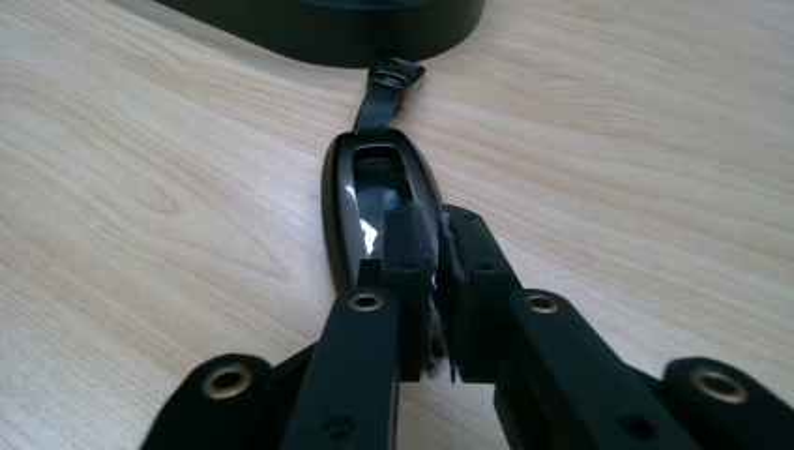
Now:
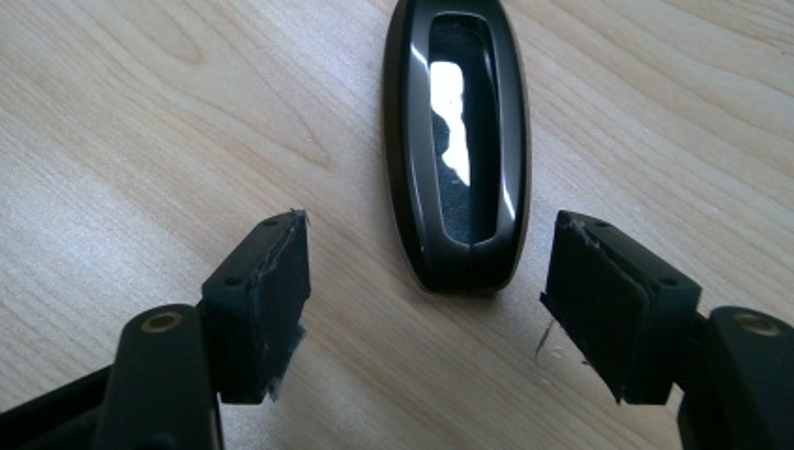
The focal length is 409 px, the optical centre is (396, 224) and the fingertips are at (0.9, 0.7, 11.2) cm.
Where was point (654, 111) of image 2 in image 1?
[555, 195]
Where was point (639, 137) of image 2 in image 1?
[549, 216]
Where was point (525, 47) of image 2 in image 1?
[436, 166]
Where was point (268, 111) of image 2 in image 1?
[232, 240]
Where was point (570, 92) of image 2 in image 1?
[482, 192]
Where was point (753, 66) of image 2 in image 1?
[624, 154]
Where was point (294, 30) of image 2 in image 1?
[253, 180]
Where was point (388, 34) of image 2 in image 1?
[324, 170]
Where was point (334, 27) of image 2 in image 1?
[283, 173]
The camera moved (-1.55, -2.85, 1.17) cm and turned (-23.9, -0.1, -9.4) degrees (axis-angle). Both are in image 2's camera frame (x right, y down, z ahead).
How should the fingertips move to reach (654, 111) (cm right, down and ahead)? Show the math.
Same point in image 1: (555, 195)
Lens distortion: small
Without the rotation = (555, 195) rotated by (23.9, 0.1, 9.4) degrees = (592, 39)
Disparity in y = 39 - 111 = -72 px
Pixels from centre = 39 - 224 = -185 px
Depth = (focal length · move down - pixels from centre · move ahead) / disparity = (409 · (-2.85) - (-185) · 1.17) / (-72) = (-1165.65 - (-216.45)) / (-72) = -949.2 / (-72) = 13.2 cm
Right of the camera = (x - centre x) · depth / focal length = (654 - 396) · 13.2 / 409 = 8.3 cm
Down from the camera = (y - centre y) · depth / focal length = (111 - 224) · 13.2 / 409 = -3.6 cm
Offset = (right, down, depth) - fingertips = (8.3, -3.6, 13.2) - (0.9, 0.7, 11.2) = (7.4, -4.3, 2.0) cm
If I closed now, would that point be between the fingertips? no
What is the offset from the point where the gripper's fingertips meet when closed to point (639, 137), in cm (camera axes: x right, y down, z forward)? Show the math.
Same point in image 1: (549, 216)
Lens distortion: small
Without the rotation = (549, 216) rotated by (23.9, 0.1, 9.4) degrees = (577, 63)
Disparity in y = 63 - 137 = -74 px
Pixels from centre = 63 - 224 = -161 px
Depth = (focal length · move down - pixels from centre · move ahead) / disparity = (409 · (-2.85) - (-161) · 1.17) / (-74) = (-1165.65 - (-188.37)) / (-74) = -977.28 / (-74) = 13.2 cm
Right of the camera = (x - centre x) · depth / focal length = (639 - 396) · 13.2 / 409 = 7.8 cm
Down from the camera = (y - centre y) · depth / focal length = (137 - 224) · 13.2 / 409 = -2.8 cm
Offset = (right, down, depth) - fingertips = (7.8, -2.8, 13.2) - (0.9, 0.7, 11.2) = (6.9, -3.5, 2.0) cm
If I closed now, would that point be between the fingertips? no
